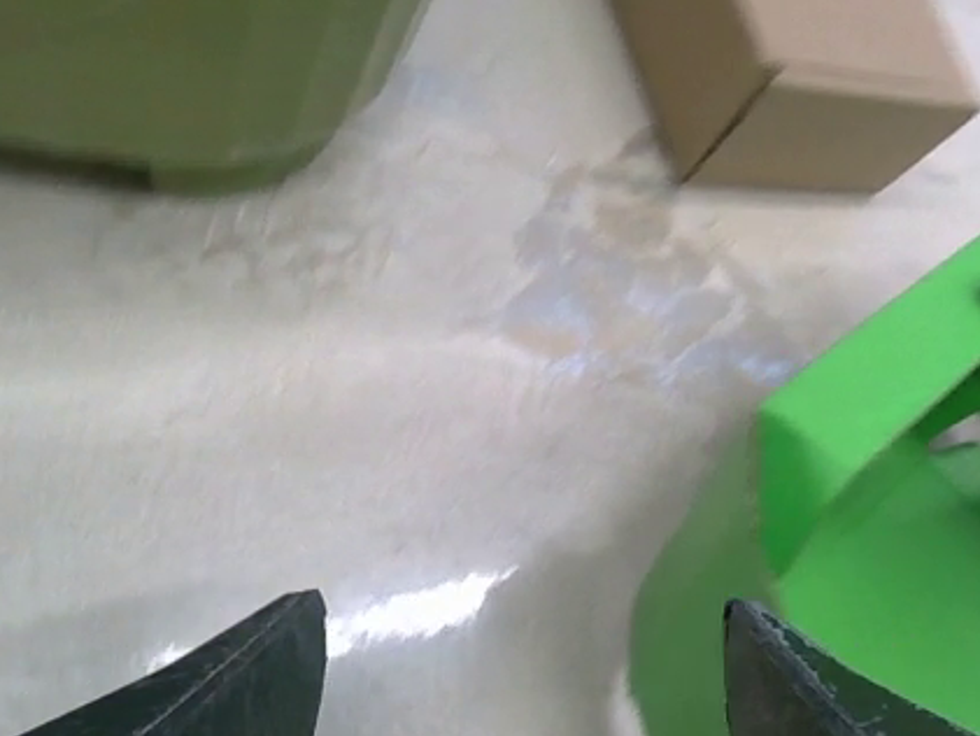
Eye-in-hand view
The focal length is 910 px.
Fingertips to the box at (797,59): how far?
=> around 0.196 meters
